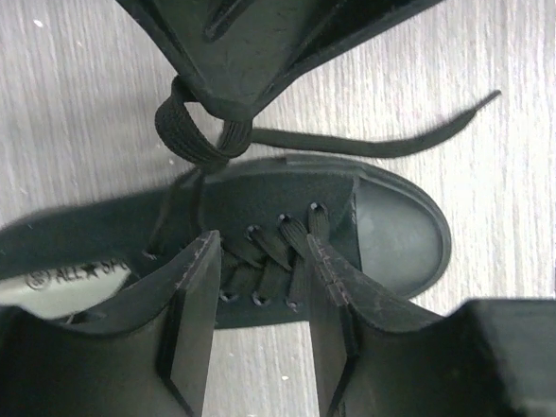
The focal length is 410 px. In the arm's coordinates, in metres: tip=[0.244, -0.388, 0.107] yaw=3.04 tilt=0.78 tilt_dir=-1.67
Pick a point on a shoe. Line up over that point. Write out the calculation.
Shoe: at (271, 199)
Spot straight below the gripper: (261, 218)
Offset right in the picture ≈ 0.005 m
Offset up in the picture ≈ 0.009 m
Picture right, in the arm's axes = (cos(yaw), sin(yaw)) = (cos(3.04), sin(3.04)) = (-0.995, 0.101)
Picture up, in the arm's axes = (-sin(yaw), cos(yaw)) = (-0.101, -0.995)
Move = offset right × picture right + offset up × picture up = 0.005 × (-0.995, 0.101) + 0.009 × (-0.101, -0.995) = (-0.006, -0.008) m
New position = tip + move = (0.244, -0.388) + (-0.006, -0.008) = (0.238, -0.396) m
Length of the move = √((-0.006)² + (-0.008)²) = 0.010 m
Lined up already (within 0.02 m)? 0.010 < 0.02, so yes
